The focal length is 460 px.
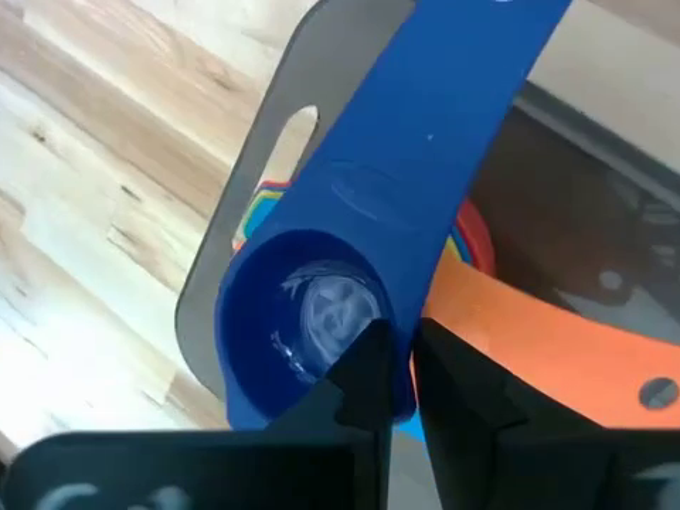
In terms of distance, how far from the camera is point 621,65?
15.7 centimetres

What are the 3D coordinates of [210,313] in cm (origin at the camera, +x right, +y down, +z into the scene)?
(-7.4, 3.4, 26.6)

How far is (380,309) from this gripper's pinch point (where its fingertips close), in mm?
10

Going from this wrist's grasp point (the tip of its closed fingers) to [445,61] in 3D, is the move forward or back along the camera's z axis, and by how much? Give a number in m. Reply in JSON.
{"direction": "back", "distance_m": 0.017}

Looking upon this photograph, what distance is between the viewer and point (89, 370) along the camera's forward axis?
0.326 m

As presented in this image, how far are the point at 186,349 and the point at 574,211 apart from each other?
22.5cm

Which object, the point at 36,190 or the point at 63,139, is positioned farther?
the point at 36,190

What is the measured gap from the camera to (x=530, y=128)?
0.174 metres

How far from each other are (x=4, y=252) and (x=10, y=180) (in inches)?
2.22

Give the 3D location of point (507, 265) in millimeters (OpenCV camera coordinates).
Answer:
(70, 4, 189)

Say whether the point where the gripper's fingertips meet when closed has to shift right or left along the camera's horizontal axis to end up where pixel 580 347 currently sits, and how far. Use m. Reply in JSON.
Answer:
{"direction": "right", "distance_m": 0.050}

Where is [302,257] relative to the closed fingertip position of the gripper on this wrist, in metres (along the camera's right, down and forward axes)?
(-0.024, -0.020, 0.007)

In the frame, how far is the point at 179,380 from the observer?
29.0 centimetres

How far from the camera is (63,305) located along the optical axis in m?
0.321

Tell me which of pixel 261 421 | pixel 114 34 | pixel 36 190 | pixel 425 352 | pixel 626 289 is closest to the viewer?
pixel 425 352

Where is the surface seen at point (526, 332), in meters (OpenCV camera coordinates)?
(0.051, 0.021, 0.122)

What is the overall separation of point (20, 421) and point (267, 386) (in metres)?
0.370

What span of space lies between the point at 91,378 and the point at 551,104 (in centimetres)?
33.2

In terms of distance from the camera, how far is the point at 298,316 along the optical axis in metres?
0.128

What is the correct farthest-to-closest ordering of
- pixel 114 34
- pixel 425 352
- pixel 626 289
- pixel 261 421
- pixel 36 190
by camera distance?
1. pixel 36 190
2. pixel 114 34
3. pixel 626 289
4. pixel 261 421
5. pixel 425 352

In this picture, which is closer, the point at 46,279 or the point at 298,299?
the point at 298,299

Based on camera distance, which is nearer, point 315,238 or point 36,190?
point 315,238

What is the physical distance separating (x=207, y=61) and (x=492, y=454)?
22.5cm

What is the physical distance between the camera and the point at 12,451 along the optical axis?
0.397 metres

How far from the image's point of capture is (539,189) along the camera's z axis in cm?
17.7

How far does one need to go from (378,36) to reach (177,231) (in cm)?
15.1

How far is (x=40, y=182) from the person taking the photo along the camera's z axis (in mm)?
302
